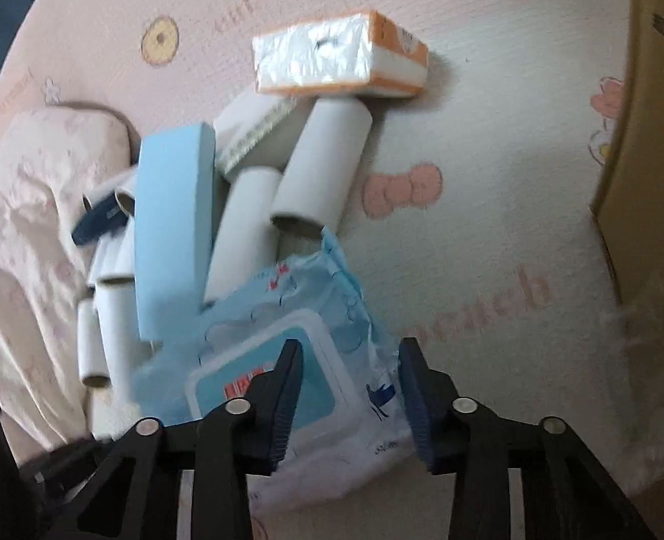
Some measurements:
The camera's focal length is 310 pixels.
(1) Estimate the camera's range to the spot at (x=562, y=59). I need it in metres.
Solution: 0.167
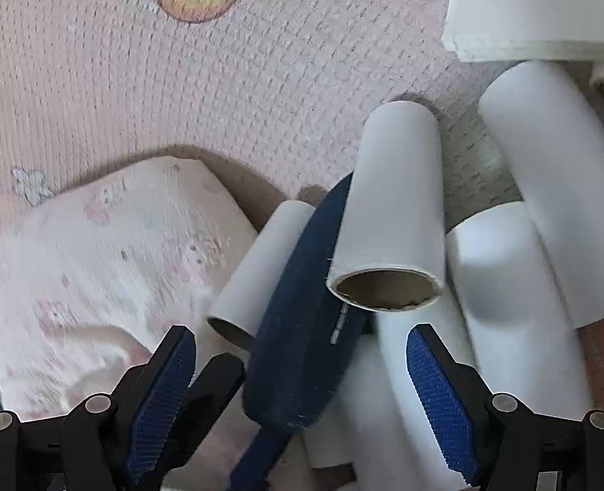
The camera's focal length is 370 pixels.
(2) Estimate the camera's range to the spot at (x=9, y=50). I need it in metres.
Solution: 0.193
